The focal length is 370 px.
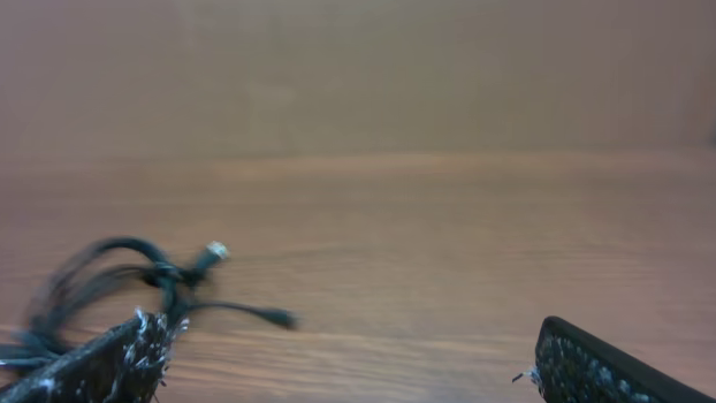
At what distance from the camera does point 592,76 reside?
546mm

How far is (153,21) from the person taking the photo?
0.561 m

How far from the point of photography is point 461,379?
0.271 m

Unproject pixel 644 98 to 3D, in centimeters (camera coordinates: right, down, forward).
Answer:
(43.0, -15.5, 55.4)

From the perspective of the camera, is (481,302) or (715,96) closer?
(481,302)

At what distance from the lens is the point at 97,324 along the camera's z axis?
341 mm

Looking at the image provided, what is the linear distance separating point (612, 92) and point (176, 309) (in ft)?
2.116

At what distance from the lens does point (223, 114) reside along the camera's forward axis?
625 millimetres

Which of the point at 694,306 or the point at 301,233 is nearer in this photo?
the point at 694,306

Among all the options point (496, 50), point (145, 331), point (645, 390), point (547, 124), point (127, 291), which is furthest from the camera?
point (547, 124)

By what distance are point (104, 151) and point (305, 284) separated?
1.804 feet

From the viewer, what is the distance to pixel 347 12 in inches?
20.97

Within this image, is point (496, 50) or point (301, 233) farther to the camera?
point (496, 50)

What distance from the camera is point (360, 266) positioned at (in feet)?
1.263

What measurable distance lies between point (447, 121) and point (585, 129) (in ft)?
0.710

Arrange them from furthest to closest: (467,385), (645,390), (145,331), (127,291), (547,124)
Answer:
1. (547,124)
2. (127,291)
3. (467,385)
4. (145,331)
5. (645,390)

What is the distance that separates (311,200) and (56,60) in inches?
19.72

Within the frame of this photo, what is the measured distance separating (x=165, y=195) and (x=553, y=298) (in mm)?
517

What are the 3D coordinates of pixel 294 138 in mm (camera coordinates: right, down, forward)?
(-109, -107, 636)

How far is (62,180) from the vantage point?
2.038ft

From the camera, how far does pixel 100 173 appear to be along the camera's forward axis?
63.9 centimetres

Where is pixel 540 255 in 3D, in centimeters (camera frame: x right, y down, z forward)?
(18.6, 5.5, 38.0)

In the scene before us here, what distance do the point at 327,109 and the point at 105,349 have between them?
22.20 inches
